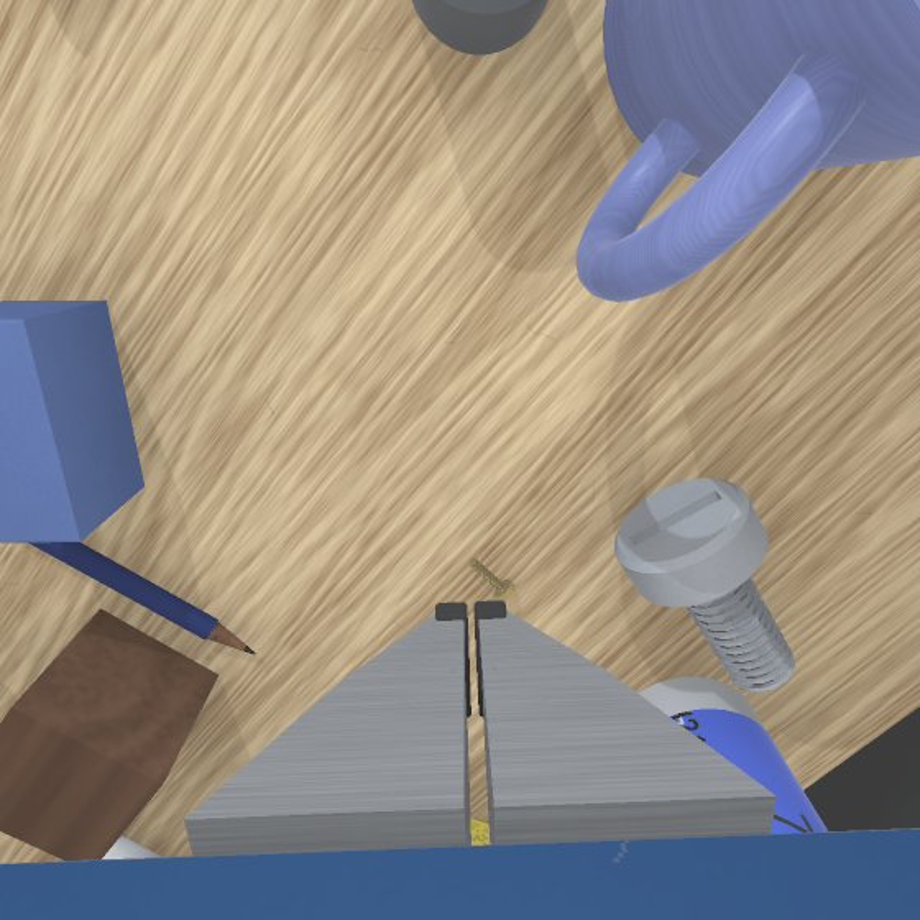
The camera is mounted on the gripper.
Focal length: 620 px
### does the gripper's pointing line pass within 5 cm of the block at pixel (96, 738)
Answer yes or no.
No.

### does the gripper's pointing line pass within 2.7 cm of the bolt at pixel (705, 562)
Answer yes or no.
No.

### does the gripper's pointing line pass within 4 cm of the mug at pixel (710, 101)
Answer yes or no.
No.

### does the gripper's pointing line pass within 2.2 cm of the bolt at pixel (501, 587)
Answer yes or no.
No.

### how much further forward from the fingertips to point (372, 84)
About 8.1 cm.

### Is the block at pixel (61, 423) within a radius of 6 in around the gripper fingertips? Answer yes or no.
Yes.

